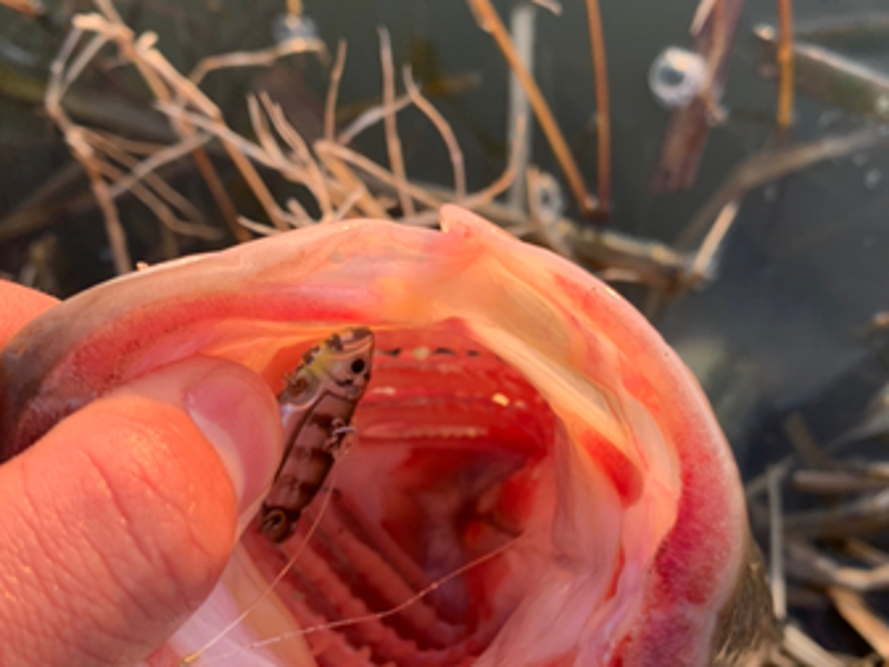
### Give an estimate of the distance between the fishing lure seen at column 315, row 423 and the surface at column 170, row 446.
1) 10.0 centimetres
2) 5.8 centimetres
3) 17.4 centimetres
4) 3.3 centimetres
4)

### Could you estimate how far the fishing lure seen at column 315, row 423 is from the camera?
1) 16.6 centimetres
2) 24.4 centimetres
1)

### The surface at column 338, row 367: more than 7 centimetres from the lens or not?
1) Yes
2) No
1)

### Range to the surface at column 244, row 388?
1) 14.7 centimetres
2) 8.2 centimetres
1)

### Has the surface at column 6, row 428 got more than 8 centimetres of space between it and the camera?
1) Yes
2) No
1)

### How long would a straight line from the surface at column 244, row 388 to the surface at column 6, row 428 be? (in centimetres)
3.1 centimetres

